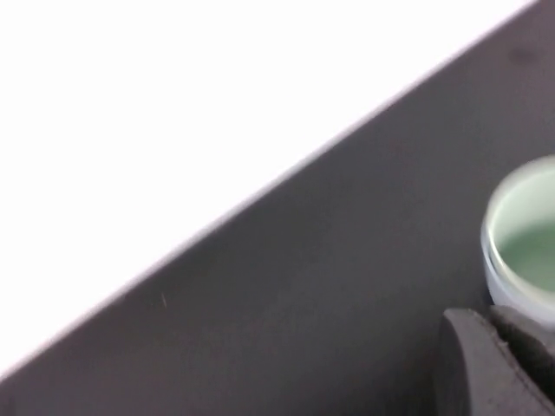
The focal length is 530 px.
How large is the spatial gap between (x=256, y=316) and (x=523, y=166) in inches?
8.89

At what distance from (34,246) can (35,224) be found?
0.070 feet

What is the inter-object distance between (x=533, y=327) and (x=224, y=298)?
1.057 feet

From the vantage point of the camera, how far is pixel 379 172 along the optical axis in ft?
1.39

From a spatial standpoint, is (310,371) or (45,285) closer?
(310,371)

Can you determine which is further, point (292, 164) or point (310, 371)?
point (292, 164)

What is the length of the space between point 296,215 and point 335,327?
0.320ft

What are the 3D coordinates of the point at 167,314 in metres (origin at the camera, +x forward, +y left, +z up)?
(0.417, 0.088, -0.080)

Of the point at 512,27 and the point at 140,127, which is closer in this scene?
the point at 140,127

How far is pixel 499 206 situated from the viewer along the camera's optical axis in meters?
0.28

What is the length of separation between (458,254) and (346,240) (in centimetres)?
8.1

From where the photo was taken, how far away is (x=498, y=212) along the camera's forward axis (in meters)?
0.28

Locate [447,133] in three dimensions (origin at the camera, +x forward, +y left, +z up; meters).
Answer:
(0.422, -0.134, 0.064)

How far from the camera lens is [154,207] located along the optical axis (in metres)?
0.43

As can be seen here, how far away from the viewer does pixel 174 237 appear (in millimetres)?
443

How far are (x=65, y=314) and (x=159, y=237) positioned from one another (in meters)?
0.10

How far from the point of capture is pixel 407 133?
0.43 meters

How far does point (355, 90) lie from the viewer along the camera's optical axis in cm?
44.7

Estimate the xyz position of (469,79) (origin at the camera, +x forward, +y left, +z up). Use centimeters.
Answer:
(43.9, -15.7, 11.1)

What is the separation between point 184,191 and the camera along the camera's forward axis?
0.43 meters

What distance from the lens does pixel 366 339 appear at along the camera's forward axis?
36.5 centimetres
